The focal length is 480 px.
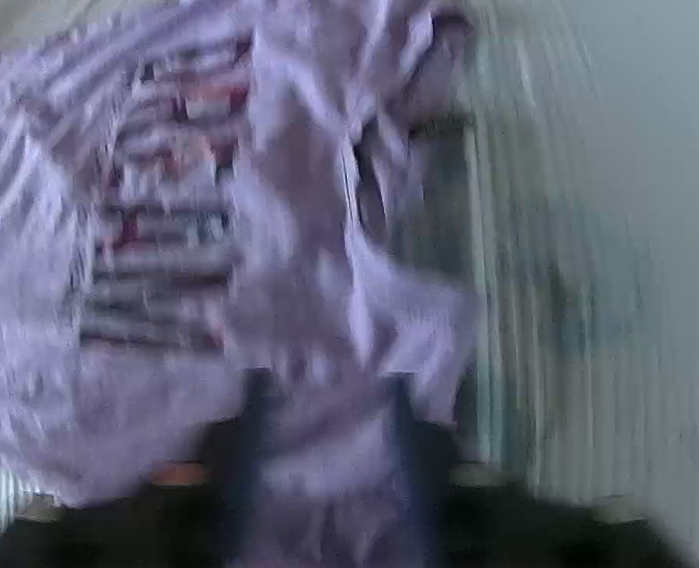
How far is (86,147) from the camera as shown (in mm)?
279

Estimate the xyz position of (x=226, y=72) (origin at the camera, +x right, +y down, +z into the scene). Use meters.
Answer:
(-0.078, -0.135, 0.277)

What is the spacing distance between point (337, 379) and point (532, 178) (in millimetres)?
134

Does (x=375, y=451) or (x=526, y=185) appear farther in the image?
(x=526, y=185)

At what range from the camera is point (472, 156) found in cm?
23.0

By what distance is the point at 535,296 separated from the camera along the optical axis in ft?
0.668

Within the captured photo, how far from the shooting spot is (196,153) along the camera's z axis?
258 millimetres

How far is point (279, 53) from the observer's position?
270mm

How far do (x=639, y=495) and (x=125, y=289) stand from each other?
0.897 feet

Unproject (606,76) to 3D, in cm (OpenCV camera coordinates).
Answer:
(15.2, -11.9, 23.2)

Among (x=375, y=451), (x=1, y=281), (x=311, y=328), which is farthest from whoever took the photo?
(x=1, y=281)

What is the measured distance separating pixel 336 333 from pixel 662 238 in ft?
0.546

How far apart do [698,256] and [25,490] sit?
1.258 ft

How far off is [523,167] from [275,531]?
20.5cm

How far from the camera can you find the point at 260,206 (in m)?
0.235

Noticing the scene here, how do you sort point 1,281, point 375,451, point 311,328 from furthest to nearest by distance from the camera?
1. point 1,281
2. point 311,328
3. point 375,451

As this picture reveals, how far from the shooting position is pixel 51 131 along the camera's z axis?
0.292m

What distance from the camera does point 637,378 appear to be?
18.3cm

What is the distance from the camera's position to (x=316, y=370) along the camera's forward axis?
205mm

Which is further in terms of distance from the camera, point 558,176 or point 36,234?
point 36,234

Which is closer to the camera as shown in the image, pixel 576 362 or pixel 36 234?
pixel 576 362

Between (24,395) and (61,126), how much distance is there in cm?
19.4

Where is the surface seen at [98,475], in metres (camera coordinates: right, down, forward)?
(-0.126, 0.099, 0.206)
